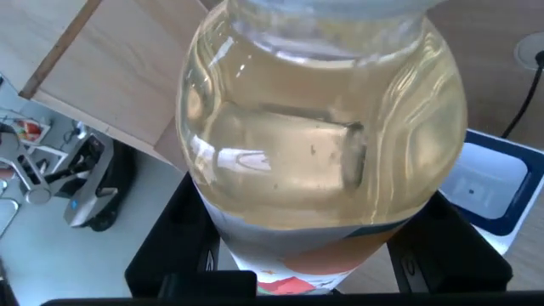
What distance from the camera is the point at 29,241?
199.0 cm

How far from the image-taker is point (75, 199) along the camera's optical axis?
159.6 cm

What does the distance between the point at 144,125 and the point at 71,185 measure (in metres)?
1.36

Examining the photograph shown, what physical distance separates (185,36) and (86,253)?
5.431ft

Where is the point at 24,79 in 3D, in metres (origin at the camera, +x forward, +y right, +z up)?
(0.452, -0.406, 0.119)

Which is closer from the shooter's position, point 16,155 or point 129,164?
point 16,155

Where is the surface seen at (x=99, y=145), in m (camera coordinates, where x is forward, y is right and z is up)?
(1.631, -1.014, 0.038)

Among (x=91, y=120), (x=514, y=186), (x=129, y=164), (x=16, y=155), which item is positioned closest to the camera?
(x=514, y=186)

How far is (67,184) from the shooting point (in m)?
1.61

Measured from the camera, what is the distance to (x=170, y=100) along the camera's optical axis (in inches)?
25.24

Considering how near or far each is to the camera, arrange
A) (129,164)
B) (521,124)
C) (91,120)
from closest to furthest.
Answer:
(521,124), (91,120), (129,164)

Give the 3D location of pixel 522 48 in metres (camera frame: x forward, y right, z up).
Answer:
(0.375, 0.340, 0.141)

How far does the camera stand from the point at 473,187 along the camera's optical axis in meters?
0.28

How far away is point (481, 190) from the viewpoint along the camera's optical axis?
27.9cm

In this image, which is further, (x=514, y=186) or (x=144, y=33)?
(x=144, y=33)

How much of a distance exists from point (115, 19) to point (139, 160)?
1.45 m

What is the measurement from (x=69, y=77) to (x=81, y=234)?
1670mm

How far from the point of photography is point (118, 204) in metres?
1.69

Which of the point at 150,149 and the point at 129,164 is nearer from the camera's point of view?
the point at 150,149

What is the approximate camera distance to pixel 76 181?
163.0cm

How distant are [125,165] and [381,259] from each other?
1.65m

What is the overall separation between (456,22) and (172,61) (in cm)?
54.2

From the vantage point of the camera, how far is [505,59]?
1.247 feet
